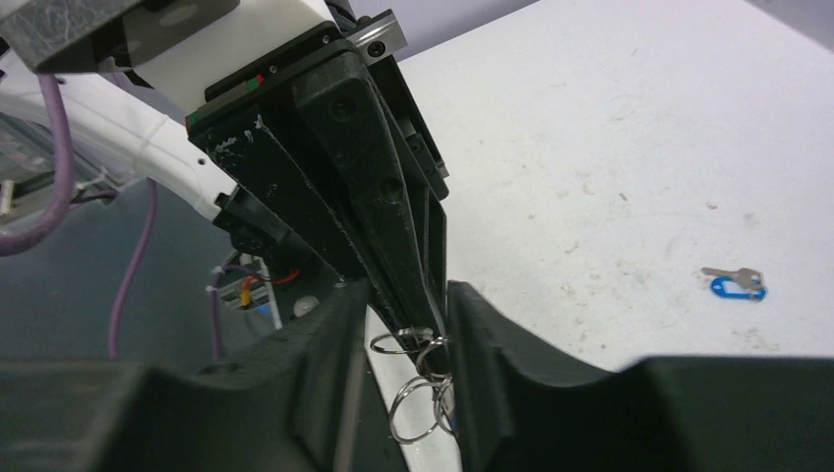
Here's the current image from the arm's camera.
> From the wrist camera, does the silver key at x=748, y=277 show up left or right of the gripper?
right
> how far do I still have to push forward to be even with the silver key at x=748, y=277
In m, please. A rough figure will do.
approximately 0.16 metres
